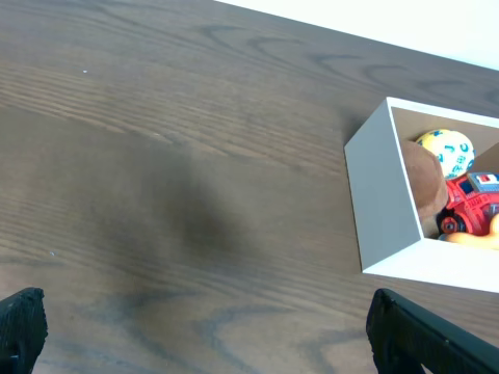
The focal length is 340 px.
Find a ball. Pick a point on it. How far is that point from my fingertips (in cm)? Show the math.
Where the fingertips would meet: pixel (200, 307), depth ≈ 9.5 cm
Ball: pixel (447, 143), depth ≈ 39.8 cm
Ahead = object depth - fingertip depth = 39.8 - 9.5 = 30.3 cm
Right of the fingertips ≈ 29.1 cm
Down from the fingertips ≈ -8.6 cm
Distance = sqrt(ahead^2 + right^2 + down^2) = sqrt(30.3^2 + 29.1^2 + (-8.6)^2) = 42.9 cm
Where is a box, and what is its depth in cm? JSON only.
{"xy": [401, 255], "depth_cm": 34.2}
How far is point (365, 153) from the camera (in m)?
0.42
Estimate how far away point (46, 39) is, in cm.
49.6
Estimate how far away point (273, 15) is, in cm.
62.4
